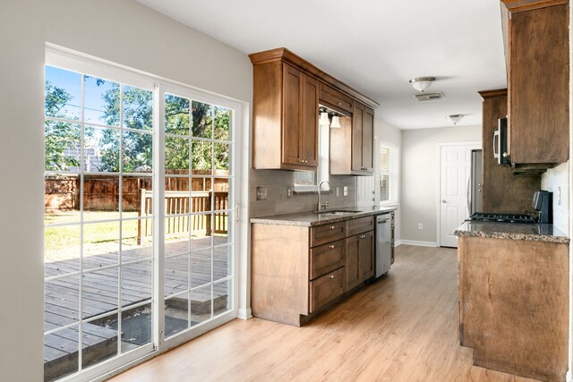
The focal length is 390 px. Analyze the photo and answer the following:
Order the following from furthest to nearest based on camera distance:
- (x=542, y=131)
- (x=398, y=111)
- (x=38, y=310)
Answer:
(x=398, y=111) → (x=542, y=131) → (x=38, y=310)

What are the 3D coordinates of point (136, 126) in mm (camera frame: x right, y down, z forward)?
(-1015, -436, 2631)

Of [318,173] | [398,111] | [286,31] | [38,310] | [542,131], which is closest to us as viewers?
[38,310]

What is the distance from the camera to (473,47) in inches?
130

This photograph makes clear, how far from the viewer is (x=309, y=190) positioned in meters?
4.51

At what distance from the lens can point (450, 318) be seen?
11.6 feet

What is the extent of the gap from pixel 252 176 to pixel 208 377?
1727mm

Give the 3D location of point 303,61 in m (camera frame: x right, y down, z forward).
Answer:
(0.15, -1.20, 3.58)

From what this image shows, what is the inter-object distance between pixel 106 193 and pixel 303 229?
1.56m

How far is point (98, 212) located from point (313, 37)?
2051 mm

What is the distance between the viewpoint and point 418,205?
25.5 ft

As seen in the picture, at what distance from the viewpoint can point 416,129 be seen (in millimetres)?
7816

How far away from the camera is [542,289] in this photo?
7.74 ft

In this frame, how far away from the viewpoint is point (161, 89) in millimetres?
2758

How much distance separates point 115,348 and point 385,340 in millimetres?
1946

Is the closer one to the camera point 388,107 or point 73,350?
point 73,350

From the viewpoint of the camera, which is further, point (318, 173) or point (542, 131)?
point (318, 173)

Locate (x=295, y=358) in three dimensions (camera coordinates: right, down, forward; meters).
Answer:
(0.06, 1.16, 2.69)

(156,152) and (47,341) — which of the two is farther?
(156,152)

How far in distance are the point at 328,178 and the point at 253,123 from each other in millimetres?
1744

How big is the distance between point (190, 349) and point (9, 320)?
1.26 meters

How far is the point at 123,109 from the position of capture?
2535mm

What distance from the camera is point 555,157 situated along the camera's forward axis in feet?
7.75
